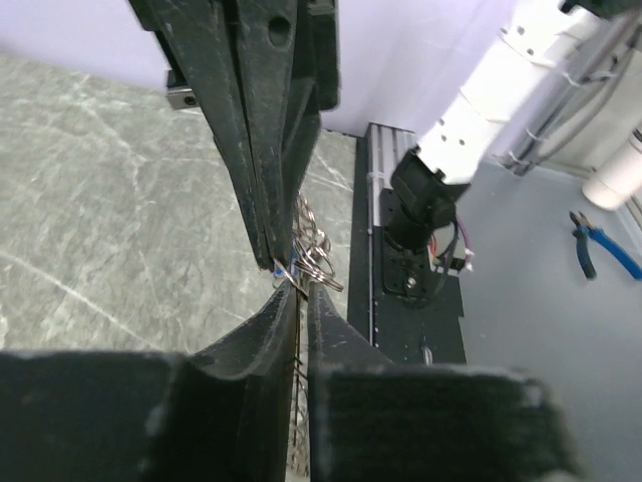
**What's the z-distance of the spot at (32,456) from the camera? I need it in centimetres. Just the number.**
2.9

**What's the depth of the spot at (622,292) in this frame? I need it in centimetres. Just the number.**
62.0

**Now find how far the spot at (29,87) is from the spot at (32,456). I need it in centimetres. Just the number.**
79.1

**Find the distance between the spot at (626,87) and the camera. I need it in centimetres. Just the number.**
74.2

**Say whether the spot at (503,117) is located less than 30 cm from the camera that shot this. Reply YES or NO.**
NO.

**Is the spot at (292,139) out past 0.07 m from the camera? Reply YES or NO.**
YES.

